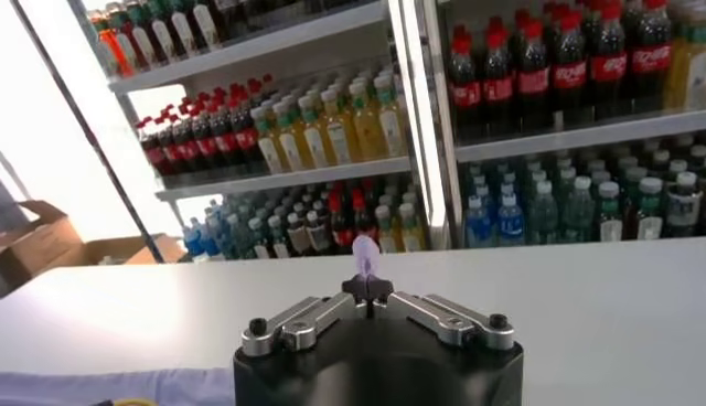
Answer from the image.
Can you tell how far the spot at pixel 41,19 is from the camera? 180.7 cm, roughly.
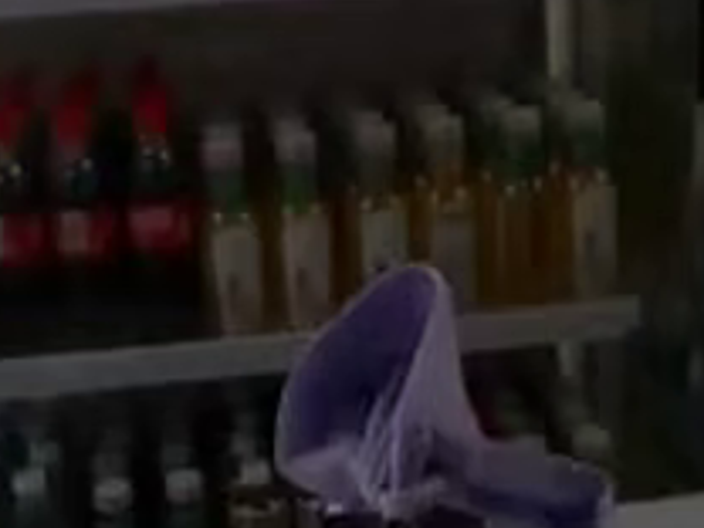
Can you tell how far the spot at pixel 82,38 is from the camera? 132.4 cm, roughly.
